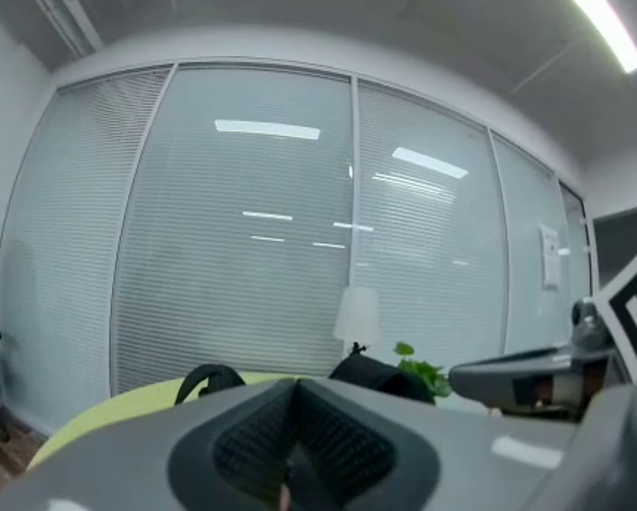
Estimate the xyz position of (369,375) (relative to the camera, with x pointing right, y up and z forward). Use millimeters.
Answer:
(78, -174, 299)

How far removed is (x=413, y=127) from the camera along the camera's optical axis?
1276 mm

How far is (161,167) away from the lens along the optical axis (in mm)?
893

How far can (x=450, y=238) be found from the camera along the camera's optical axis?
1190mm

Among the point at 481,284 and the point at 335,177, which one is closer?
the point at 335,177

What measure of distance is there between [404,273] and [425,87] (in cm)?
138.7

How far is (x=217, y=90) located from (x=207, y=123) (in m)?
0.256

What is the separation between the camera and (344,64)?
4.084 feet

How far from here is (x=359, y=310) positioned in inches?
27.79

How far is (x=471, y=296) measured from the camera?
46.07 inches

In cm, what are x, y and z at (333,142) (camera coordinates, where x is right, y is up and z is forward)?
(9.1, 59.5, 111.7)

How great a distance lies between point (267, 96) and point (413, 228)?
107.2 centimetres

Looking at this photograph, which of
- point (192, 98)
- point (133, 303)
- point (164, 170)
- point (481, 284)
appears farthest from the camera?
point (481, 284)

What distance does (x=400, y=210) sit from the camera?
3.731 ft

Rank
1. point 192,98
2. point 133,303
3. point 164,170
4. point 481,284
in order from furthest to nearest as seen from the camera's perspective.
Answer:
point 481,284 > point 192,98 > point 164,170 > point 133,303

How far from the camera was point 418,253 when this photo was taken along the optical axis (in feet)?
3.678

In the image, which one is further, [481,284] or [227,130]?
[481,284]

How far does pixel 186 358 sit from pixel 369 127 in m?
1.505

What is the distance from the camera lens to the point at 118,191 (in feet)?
2.706

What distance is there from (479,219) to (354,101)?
1.047 meters

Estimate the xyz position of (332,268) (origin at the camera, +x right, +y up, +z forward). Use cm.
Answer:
(6.4, -5.6, 99.8)

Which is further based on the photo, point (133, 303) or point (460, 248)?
point (460, 248)

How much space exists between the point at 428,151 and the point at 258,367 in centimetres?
150.6
